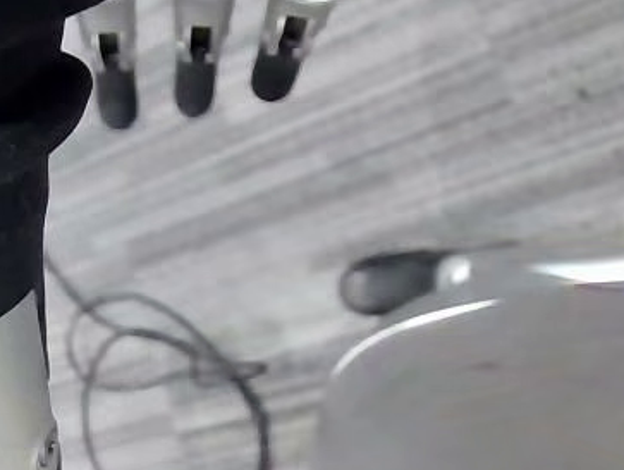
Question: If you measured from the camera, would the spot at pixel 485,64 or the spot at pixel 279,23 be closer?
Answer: the spot at pixel 279,23

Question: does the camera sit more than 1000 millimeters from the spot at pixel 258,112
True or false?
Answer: false

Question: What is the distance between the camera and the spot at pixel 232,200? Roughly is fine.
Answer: 628 millimeters

